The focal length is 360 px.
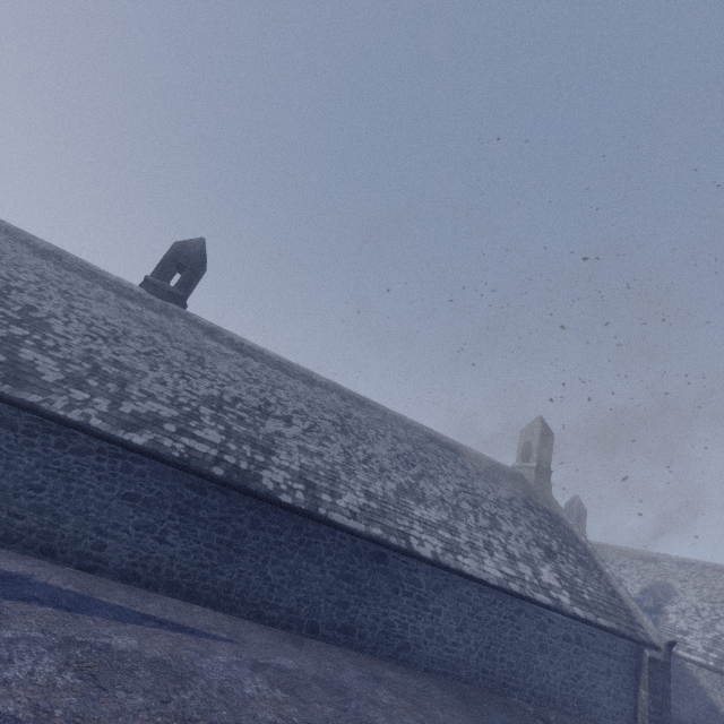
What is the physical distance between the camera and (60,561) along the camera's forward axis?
8.20 m

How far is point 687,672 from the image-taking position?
19.2 metres

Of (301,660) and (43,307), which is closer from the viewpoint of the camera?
(301,660)

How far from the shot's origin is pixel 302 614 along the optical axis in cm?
976

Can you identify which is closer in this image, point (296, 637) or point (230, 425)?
point (296, 637)

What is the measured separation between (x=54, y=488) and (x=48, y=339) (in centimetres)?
478

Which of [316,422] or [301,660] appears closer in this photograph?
[301,660]

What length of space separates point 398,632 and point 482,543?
15.3ft

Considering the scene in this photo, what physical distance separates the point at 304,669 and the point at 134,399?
8.17m

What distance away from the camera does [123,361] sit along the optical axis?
11.8 meters

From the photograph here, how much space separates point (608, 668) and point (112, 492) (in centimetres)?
1731

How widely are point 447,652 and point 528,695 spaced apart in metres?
3.37

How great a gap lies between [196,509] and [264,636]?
345 centimetres

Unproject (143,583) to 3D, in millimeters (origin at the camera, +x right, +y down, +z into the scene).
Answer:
(-5234, 5288, 8656)

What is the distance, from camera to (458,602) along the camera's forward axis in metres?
11.5

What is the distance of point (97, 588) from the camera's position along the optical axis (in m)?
7.71

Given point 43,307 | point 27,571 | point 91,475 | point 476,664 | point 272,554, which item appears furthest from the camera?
point 43,307

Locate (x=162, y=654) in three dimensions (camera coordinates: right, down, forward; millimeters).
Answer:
(-3374, 4942, 6117)

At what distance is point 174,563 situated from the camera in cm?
899

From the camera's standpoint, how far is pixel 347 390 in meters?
19.0

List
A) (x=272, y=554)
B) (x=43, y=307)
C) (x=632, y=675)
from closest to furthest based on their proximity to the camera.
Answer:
(x=272, y=554) < (x=43, y=307) < (x=632, y=675)

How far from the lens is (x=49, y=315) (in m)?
11.8

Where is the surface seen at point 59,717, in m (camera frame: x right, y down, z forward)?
(-3.36, 3.95, 4.02)
